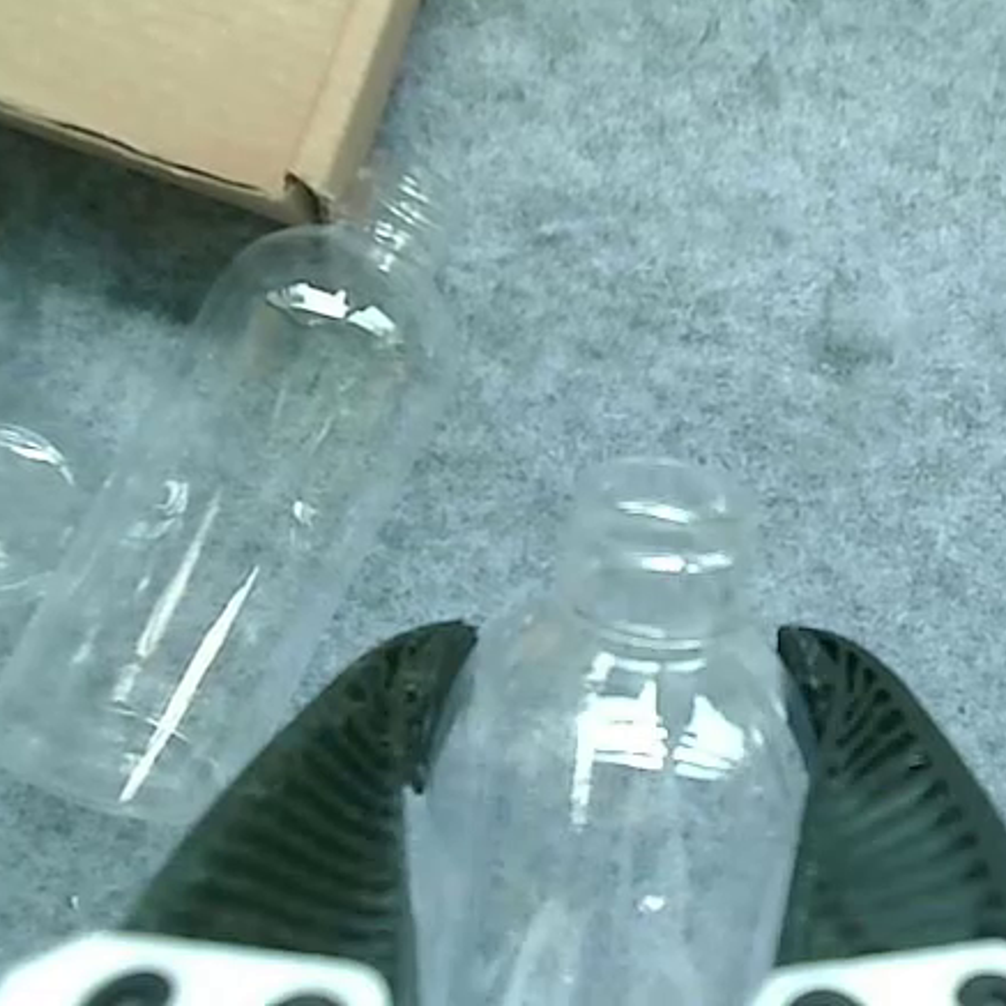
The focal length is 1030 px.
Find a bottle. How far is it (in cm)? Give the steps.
Pixel: (222, 544)
Endpoints: (86, 805), (413, 178)
Size in pixels = √((413 - 86)² + (805 - 178)²) = 707 px
Physical size ≈ 12.8 cm
Depth = focal length × physical size / size in pixels = 1030 × 12.8 / 707 = 18.6 cm
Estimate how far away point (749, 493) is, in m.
0.21
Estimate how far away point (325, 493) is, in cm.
19.3
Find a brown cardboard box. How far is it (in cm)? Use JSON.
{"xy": [210, 44], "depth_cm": 18.7}
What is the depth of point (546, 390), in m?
0.20
